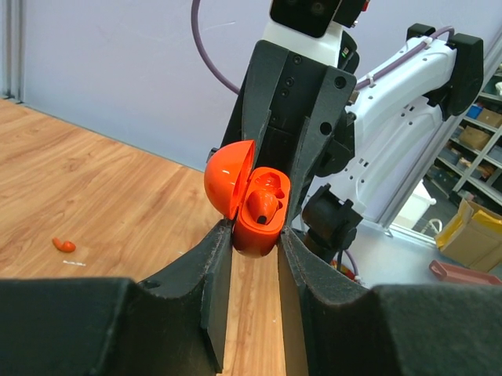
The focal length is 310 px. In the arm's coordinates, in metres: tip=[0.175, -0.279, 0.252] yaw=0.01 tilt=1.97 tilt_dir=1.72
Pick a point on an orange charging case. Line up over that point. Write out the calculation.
Orange charging case: pixel (245, 192)
Spot straight below the gripper: (254, 228)
Offset right in the image ≈ -0.011 m
Offset up in the image ≈ -0.004 m
Image right, in the arm's axes = (cos(yaw), sin(yaw)) = (cos(0.01), sin(0.01)) = (1.000, 0.010)
Image up, in the arm's axes = (-sin(yaw), cos(yaw)) = (-0.010, 1.000)
Move = offset right · image right + offset up · image up = -0.011 · (1.000, 0.010) + (-0.004) · (-0.010, 1.000) = (-0.011, -0.004) m
Goal = tip + move = (0.175, -0.279) + (-0.011, -0.004) = (0.164, -0.283) m
Length of the move = √((-0.011)² + (-0.004)²) = 0.012 m
Lined up to begin with (within 0.02 m)? 0.012 < 0.02, so yes
